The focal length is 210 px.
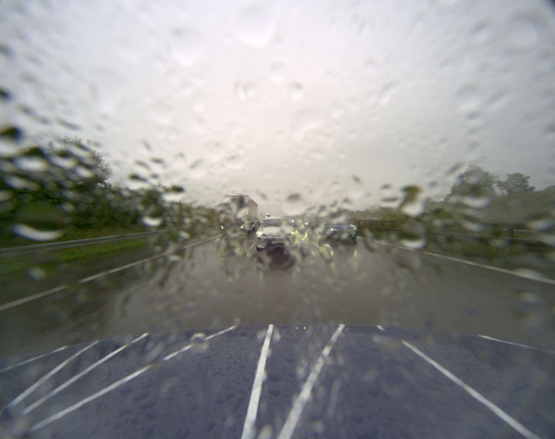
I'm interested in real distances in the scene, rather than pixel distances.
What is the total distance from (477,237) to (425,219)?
247cm

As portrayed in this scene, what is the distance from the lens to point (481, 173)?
183 feet

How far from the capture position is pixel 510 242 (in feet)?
25.9

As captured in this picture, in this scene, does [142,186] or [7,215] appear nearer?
[7,215]

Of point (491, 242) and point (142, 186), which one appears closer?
point (491, 242)

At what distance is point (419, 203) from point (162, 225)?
2486 inches

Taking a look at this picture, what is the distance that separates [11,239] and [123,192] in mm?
8537

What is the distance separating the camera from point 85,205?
14476 millimetres

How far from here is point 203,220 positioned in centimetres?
3849

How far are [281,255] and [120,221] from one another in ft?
52.2

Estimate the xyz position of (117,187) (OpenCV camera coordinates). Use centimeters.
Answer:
(-1398, -279, 1780)

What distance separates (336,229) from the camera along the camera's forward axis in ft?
43.7

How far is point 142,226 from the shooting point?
20142mm

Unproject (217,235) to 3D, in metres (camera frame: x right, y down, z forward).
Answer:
(-5.94, 1.62, 20.36)

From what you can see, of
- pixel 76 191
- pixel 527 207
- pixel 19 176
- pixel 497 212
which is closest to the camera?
pixel 19 176

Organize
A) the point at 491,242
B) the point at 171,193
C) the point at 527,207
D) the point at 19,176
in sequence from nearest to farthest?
1. the point at 491,242
2. the point at 19,176
3. the point at 171,193
4. the point at 527,207

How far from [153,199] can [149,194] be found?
68 cm

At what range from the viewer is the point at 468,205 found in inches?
1595

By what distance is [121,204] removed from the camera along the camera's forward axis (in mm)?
16888

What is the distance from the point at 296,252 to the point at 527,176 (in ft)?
251

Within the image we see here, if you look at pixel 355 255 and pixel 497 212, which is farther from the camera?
pixel 497 212

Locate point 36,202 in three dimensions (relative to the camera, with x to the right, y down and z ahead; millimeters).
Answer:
(-12427, -855, 10448)

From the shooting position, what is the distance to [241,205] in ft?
64.5
